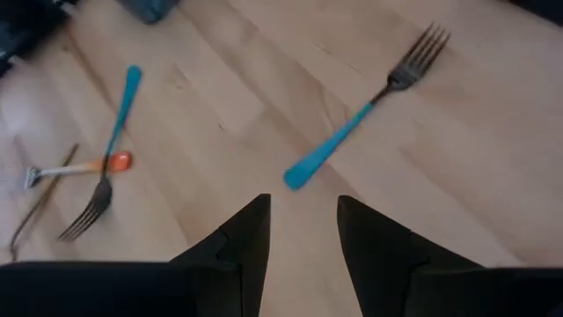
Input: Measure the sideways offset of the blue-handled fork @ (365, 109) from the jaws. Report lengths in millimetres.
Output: right by 59 mm
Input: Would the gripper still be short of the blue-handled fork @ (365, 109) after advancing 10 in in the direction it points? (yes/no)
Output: no
